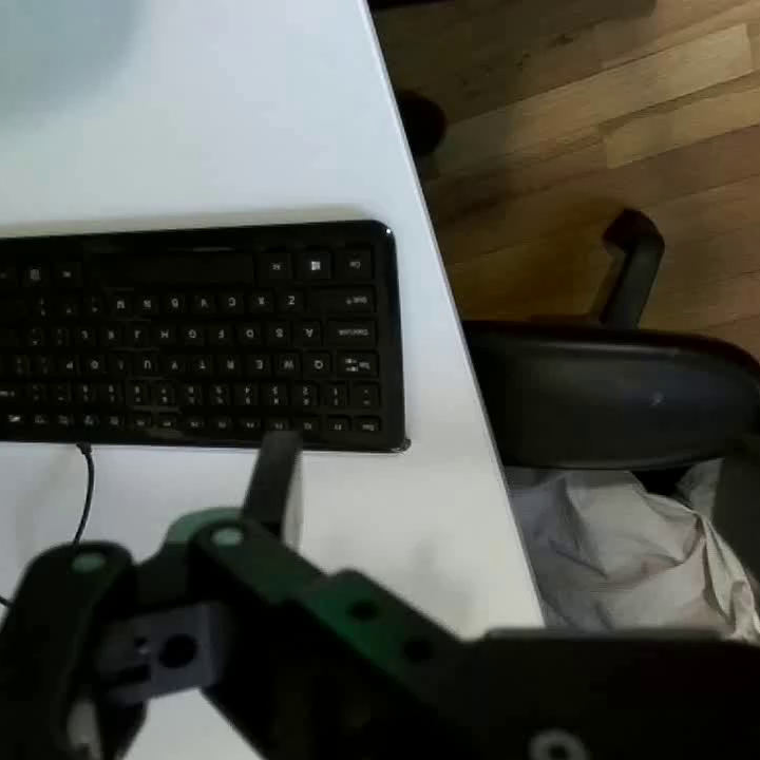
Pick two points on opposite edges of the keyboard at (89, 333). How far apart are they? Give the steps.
Actual span ≈ 13.6 cm
Opposite edges: (85, 234), (95, 443)
Span in pixels = √((95 − 85)² + (443 − 234)²) = 209 px
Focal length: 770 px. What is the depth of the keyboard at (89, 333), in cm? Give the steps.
Distance = focal length × actual span ÷ span in pixels = 770 × 13.6 ÷ 209 = 50.1 cm
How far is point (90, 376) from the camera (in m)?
0.50
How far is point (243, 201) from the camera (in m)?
0.46
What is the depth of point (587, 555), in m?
0.66
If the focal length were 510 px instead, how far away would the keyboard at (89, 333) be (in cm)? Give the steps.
Distance = focal length × actual span ÷ span in pixels = 510 × 13.6 ÷ 209 = 33.2 cm
